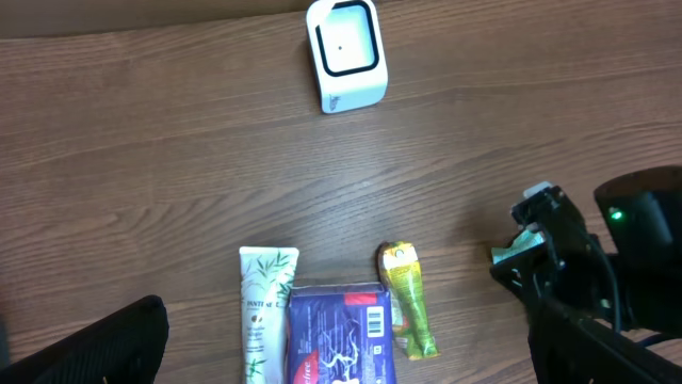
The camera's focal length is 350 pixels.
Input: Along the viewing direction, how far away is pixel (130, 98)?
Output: 467 millimeters
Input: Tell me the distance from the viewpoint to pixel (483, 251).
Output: 479 millimeters
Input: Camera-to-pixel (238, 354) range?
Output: 426 millimeters
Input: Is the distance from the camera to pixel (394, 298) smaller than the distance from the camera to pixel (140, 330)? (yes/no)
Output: no
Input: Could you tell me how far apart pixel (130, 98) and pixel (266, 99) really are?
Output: 183 millimeters
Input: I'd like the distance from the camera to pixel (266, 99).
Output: 485 millimeters
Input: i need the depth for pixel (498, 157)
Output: 505 millimeters
